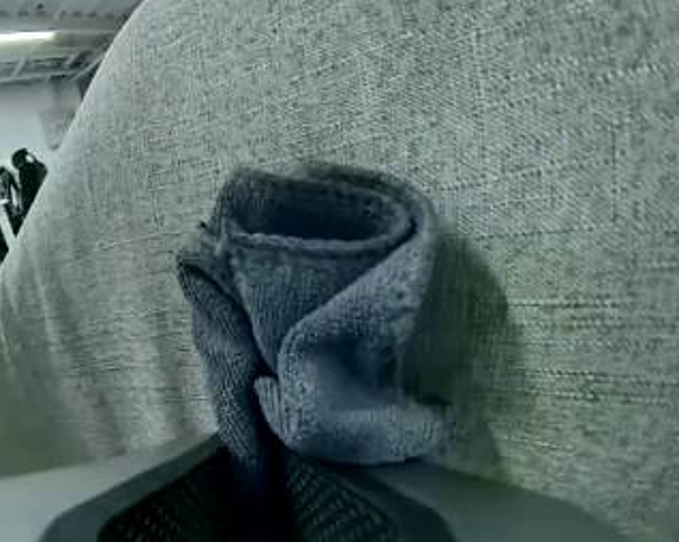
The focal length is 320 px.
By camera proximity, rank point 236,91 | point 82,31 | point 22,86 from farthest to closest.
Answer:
point 22,86 → point 82,31 → point 236,91

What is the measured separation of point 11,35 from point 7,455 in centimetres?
438.2

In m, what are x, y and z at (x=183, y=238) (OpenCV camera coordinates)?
(-0.056, -0.012, 0.107)

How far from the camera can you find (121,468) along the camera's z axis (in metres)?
0.064

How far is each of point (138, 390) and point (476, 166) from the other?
0.503ft

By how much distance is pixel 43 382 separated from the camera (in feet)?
0.362

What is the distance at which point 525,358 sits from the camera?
8.3 cm

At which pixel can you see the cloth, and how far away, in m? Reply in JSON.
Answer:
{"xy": [309, 326], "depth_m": 0.080}

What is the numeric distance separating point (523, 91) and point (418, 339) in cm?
6.7

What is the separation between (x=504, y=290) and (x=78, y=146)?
16.2cm

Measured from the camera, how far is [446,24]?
71mm

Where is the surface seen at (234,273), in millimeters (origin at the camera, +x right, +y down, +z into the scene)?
(-28, 1, 84)

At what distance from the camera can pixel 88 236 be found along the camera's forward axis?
108 millimetres

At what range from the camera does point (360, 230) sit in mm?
91

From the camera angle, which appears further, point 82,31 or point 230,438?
point 82,31

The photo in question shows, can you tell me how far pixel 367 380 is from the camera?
84 millimetres

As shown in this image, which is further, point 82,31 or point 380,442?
point 82,31

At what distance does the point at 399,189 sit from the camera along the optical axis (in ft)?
0.316
